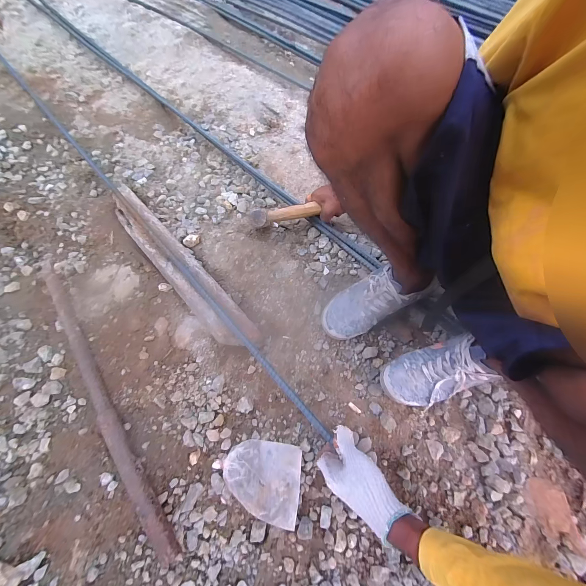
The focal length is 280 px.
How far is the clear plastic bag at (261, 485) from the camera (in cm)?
48.7
